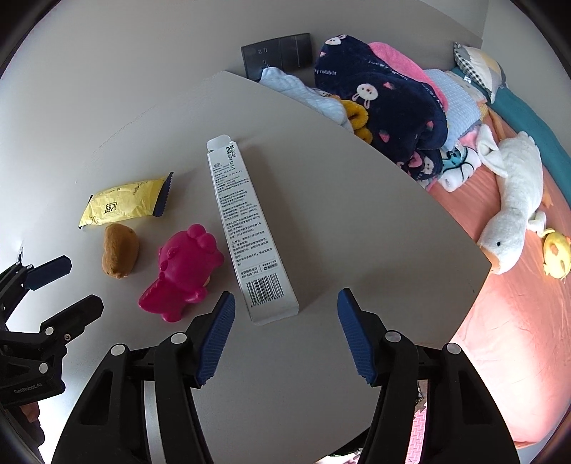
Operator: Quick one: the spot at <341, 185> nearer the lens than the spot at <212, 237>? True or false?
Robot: False
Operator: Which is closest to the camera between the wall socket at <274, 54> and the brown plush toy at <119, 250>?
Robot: brown plush toy
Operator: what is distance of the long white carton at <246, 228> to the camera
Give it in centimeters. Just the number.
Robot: 13.3
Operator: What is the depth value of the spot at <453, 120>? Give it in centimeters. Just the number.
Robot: 40.4
